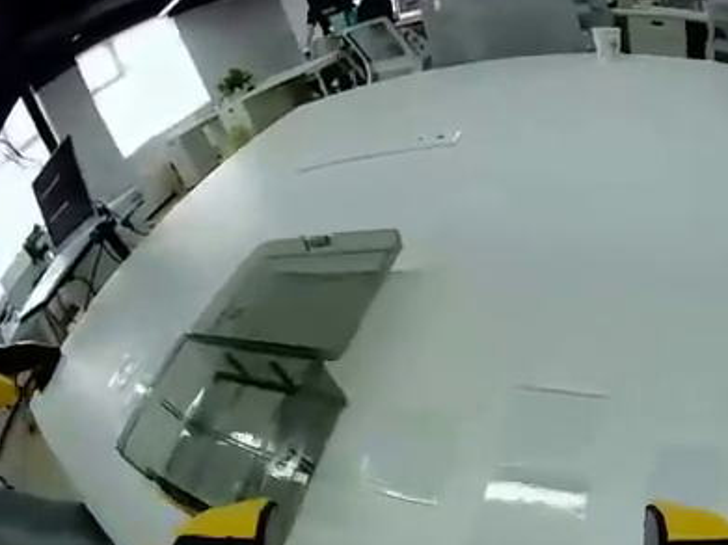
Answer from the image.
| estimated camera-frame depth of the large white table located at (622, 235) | 10 in |
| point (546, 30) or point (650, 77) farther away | point (546, 30) |
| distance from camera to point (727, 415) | 5 in |
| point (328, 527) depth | 7 in |
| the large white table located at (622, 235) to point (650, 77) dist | 23 in |
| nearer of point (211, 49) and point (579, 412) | point (579, 412) |
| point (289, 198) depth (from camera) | 23 in |
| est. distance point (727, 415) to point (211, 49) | 233 in |
